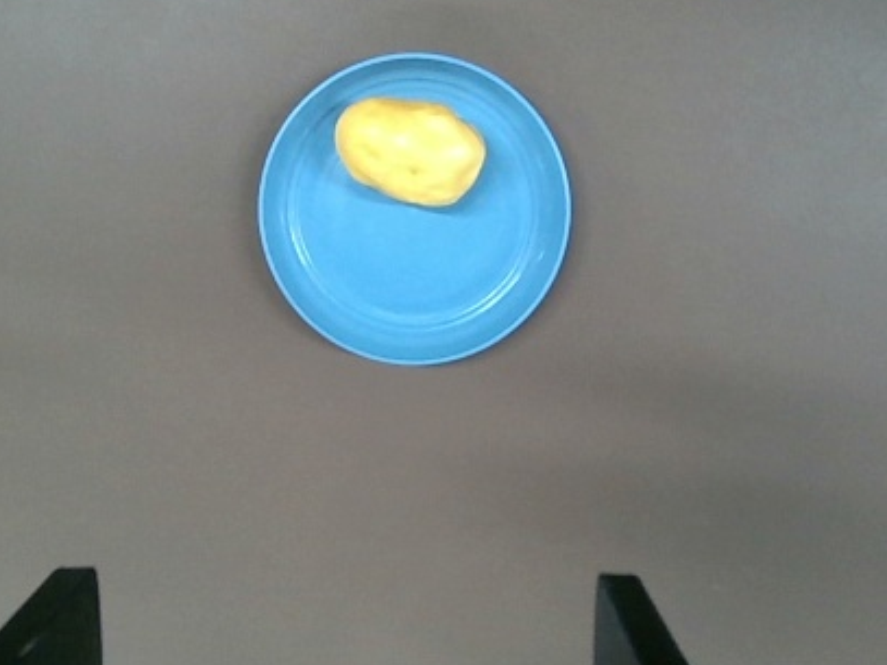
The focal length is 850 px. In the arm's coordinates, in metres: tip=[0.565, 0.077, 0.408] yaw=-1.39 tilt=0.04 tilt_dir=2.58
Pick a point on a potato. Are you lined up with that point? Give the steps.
Potato: at (408, 149)
Where the gripper would land: (406, 286)
Gap right in the picture ≈ 0.004 m
Gap up in the picture ≈ 0.088 m
Picture right, in the arm's axes = (cos(yaw), sin(yaw)) = (cos(-1.39), sin(-1.39)) = (0.180, -0.984)
Picture up, in the arm's axes = (-sin(yaw), cos(yaw)) = (0.984, 0.180)
Move = gap right × picture right + gap up × picture up = 0.004 × (0.180, -0.984) + 0.088 × (0.984, 0.180) = (0.087, 0.012) m
Goal = tip + move = (0.565, 0.077) + (0.087, 0.012) = (0.652, 0.089) m
Length of the move = √(0.087² + 0.012²) = 0.088 m
Lined up (within 0.02 m)? 0.088 ≥ 0.02, so no
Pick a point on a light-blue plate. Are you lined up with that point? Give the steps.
Light-blue plate: at (402, 282)
Where the gripper would land: (406, 286)
Gap right in the picture ≈ -0.004 m
Gap up in the picture ≈ 0.003 m
Picture right, in the arm's axes = (cos(yaw), sin(yaw)) = (cos(-1.39), sin(-1.39)) = (0.180, -0.984)
Picture up, in the arm's axes = (-sin(yaw), cos(yaw)) = (0.984, 0.180)
Move = gap right × picture right + gap up × picture up = -0.004 × (0.180, -0.984) + 0.003 × (0.984, 0.180) = (0.002, 0.004) m
Goal = tip + move = (0.565, 0.077) + (0.002, 0.004) = (0.567, 0.081) m
Length of the move = √(0.002² + 0.004²) = 0.004 m
Lined up (within 0.02 m)? 0.004 < 0.02, so yes
